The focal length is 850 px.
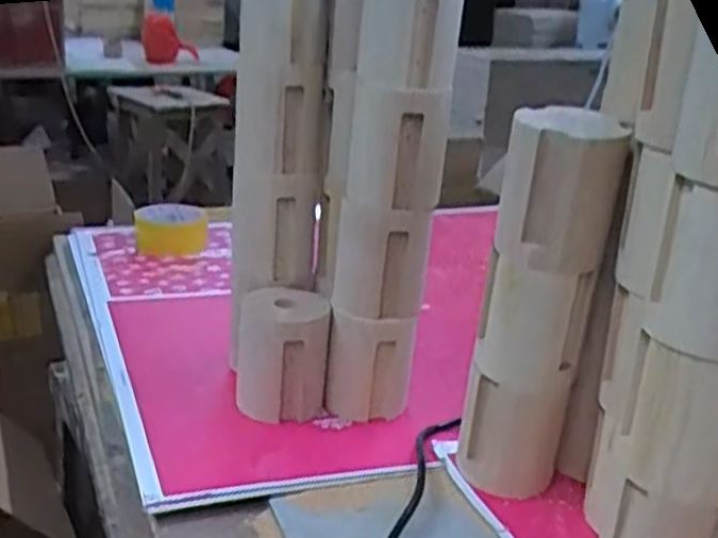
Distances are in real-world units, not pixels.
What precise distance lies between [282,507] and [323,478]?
0.159 ft

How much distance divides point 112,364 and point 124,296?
0.788 ft

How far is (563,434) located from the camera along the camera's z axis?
0.708 m

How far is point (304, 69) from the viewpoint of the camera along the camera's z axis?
2.776ft

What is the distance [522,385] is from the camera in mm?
657

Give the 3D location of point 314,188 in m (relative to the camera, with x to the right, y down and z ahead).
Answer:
(-0.046, -0.082, 0.866)

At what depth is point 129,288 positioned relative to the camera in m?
1.093

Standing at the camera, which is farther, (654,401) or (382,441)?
(382,441)

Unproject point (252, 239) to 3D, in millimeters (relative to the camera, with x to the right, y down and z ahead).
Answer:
(-104, -29, 831)

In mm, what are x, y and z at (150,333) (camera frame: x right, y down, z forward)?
(-245, 75, 992)

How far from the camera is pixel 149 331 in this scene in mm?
995

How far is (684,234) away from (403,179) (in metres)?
0.285

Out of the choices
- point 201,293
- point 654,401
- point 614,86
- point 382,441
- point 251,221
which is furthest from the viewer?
point 201,293

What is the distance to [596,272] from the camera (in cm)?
63.4

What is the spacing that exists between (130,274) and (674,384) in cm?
79.5

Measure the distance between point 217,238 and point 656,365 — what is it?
35.22 inches

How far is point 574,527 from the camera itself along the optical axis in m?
0.658

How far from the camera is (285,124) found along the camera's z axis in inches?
32.73

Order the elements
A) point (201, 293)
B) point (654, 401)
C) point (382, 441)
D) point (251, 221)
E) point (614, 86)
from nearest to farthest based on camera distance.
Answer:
point (654, 401), point (614, 86), point (382, 441), point (251, 221), point (201, 293)

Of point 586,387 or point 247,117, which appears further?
point 247,117

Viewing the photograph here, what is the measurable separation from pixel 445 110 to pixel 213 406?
0.342 m

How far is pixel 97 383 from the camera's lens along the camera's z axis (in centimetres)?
86.7
